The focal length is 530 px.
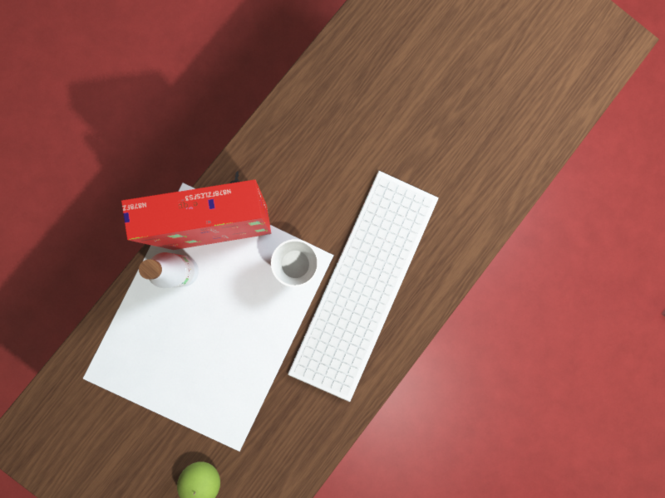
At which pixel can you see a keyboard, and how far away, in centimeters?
(363, 286), 102.0 centimeters

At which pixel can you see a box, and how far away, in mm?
(198, 216), 748 mm

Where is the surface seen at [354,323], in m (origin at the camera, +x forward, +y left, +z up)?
(1.015, -0.043, -0.144)

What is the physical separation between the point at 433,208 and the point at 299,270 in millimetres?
291

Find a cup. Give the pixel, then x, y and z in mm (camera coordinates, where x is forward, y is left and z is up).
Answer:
(294, 263), at (1024, 74, -28)

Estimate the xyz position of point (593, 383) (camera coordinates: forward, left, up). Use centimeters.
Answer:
(177.6, -88.3, -45.3)

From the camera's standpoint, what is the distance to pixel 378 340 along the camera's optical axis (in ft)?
3.381

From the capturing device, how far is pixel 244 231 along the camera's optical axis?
0.891 m

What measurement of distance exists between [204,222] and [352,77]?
1.603 ft

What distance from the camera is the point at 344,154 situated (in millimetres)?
1047

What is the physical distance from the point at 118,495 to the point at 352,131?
2.716 ft

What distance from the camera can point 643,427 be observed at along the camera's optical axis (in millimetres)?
1779

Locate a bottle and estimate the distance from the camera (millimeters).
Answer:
(169, 270), 841 millimeters

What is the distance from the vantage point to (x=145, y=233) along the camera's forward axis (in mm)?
742

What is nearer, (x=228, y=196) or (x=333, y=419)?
(x=228, y=196)

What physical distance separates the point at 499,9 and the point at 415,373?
1.122m

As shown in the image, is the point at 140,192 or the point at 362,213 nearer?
the point at 362,213

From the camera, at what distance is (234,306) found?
1016 millimetres

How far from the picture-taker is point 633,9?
185.9 centimetres

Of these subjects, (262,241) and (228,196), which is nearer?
(228,196)

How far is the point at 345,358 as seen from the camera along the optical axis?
3.306 ft
